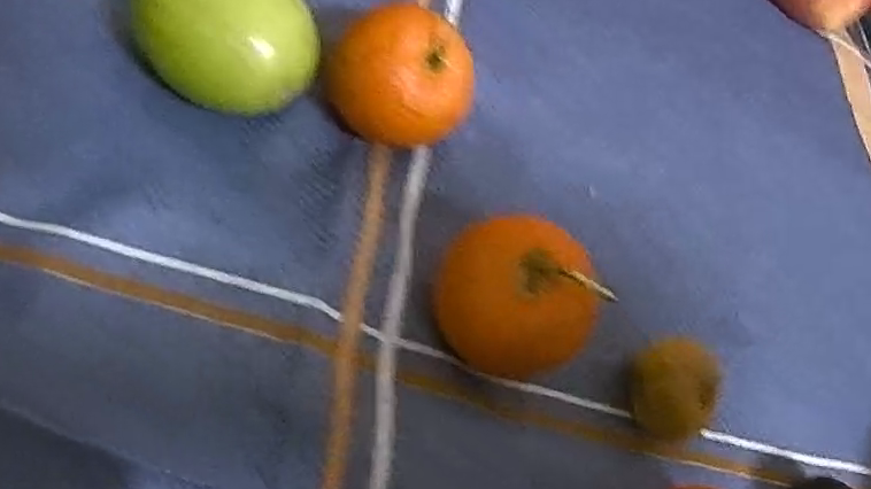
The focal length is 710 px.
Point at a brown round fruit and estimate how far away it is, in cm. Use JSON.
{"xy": [676, 388], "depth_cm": 16.0}
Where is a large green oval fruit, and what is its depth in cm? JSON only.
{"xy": [224, 36], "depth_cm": 14.2}
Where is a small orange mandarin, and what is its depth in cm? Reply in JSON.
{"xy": [400, 72], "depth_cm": 15.7}
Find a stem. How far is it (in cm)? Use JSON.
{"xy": [542, 266], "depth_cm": 14.4}
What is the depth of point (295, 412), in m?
0.147
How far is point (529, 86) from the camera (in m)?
0.198
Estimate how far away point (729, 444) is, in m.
0.181
